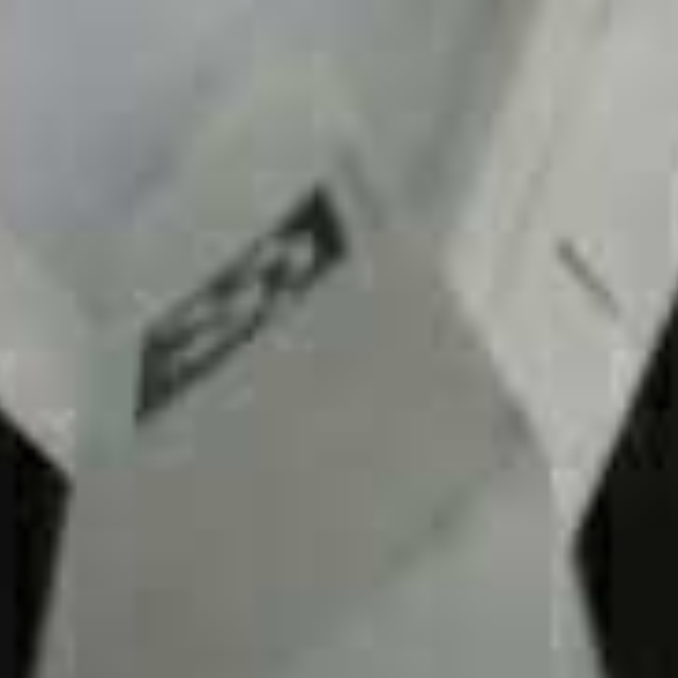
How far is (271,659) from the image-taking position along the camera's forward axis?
0.061m

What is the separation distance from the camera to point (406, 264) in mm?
91

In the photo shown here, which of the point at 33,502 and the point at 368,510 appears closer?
the point at 368,510

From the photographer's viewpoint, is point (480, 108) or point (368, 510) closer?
point (368, 510)

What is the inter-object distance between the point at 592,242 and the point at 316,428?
97 millimetres

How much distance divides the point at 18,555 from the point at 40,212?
0.033 meters

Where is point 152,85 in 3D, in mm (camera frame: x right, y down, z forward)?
(-30, -23, 184)

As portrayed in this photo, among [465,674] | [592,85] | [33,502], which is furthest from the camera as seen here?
[33,502]

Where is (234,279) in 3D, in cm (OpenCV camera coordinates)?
(-1.0, -0.3, 11.6)

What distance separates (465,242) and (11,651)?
3.39 inches

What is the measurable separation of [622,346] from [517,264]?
0.016m

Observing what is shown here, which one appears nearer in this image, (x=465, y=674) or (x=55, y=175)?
(x=465, y=674)

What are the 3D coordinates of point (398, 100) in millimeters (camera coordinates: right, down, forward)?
(10, -22, 189)

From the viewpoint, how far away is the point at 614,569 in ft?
0.672

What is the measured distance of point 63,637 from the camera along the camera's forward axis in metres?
0.079

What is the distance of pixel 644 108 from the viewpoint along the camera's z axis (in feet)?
0.544

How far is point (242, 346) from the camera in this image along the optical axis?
0.099m

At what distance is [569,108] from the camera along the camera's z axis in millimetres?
166

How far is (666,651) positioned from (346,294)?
0.132 meters

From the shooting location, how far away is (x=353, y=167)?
0.119 meters

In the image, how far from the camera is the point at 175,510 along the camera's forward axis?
8.3 centimetres

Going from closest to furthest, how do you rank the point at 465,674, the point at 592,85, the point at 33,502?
1. the point at 465,674
2. the point at 592,85
3. the point at 33,502

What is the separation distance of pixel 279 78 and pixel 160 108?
0.063 ft
